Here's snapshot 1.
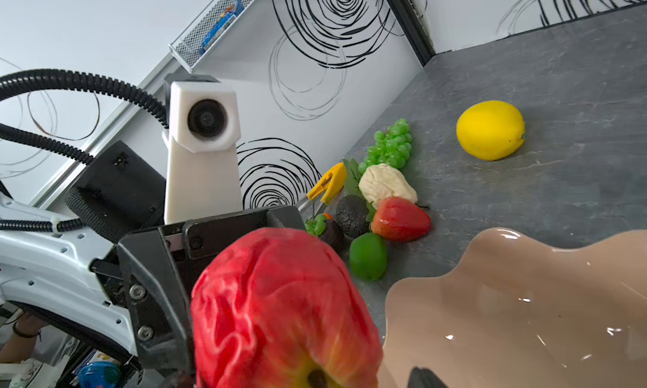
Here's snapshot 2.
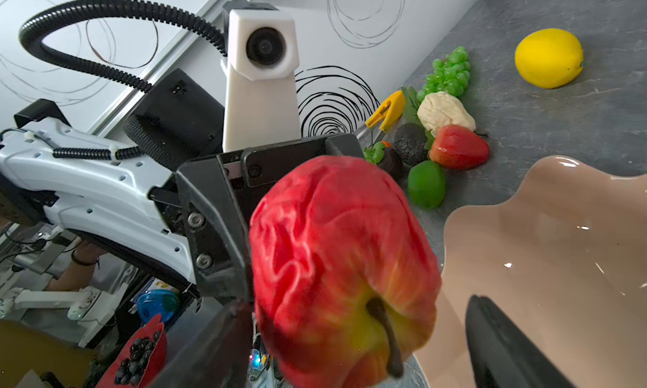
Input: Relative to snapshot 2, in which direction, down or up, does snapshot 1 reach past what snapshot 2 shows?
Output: up
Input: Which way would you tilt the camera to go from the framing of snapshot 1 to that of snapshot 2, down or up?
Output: down
